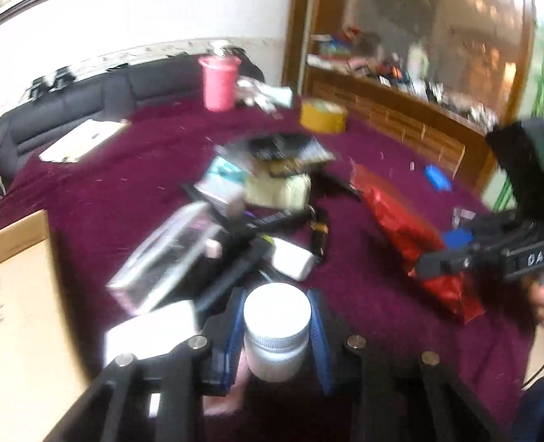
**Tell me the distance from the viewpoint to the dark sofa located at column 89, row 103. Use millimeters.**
980 millimeters

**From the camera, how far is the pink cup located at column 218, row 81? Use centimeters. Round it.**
53 centimeters

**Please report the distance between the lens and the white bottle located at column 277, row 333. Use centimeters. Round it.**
9 centimeters

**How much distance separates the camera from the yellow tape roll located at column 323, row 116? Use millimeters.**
504 millimeters

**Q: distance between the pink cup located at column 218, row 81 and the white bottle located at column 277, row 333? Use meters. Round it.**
0.60 meters

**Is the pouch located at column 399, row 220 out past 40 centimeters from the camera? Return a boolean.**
false

